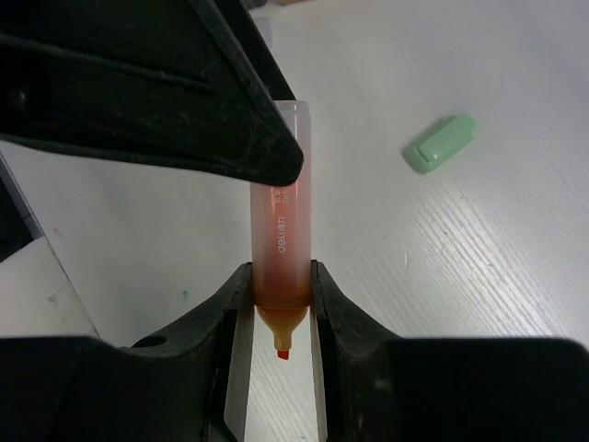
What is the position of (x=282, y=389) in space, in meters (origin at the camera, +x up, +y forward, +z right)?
(-0.118, 0.258, -0.009)

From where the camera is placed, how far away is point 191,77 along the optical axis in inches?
3.75

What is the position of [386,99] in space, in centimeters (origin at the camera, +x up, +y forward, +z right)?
(9.1, 26.6, 6.6)

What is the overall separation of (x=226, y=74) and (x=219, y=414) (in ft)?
0.269

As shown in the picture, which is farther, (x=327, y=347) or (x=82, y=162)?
(x=82, y=162)

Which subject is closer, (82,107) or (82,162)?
(82,107)

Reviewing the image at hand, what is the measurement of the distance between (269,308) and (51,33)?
10.6cm

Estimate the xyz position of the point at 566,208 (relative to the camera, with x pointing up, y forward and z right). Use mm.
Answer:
(10, 245, 184)

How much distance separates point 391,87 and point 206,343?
0.812ft

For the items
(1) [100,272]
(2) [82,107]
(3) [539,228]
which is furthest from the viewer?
(1) [100,272]

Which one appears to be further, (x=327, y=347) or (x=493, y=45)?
(x=493, y=45)

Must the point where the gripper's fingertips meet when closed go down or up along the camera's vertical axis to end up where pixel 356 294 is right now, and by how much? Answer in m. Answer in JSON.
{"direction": "down", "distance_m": 0.030}

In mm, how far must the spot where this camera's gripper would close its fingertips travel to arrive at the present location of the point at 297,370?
138

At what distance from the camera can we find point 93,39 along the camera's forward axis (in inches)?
3.41

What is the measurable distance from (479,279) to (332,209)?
0.112 m

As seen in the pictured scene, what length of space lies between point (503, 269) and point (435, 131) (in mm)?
106

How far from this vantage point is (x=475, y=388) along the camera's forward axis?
1.20 inches

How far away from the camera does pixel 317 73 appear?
274 millimetres

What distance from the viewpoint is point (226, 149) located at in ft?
0.349

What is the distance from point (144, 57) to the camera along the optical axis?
91mm

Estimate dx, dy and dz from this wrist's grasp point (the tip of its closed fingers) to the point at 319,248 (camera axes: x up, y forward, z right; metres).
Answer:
(0.002, 0.114, 0.022)

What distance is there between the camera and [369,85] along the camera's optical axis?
0.268 m

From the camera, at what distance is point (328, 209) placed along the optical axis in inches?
10.40

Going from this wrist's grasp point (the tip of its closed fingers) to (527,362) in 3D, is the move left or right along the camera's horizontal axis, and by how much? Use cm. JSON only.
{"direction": "right", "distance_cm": 2.6}

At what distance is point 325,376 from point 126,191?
0.262 metres

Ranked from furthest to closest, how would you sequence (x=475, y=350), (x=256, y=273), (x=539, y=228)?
(x=539, y=228)
(x=256, y=273)
(x=475, y=350)

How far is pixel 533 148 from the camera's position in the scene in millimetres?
251
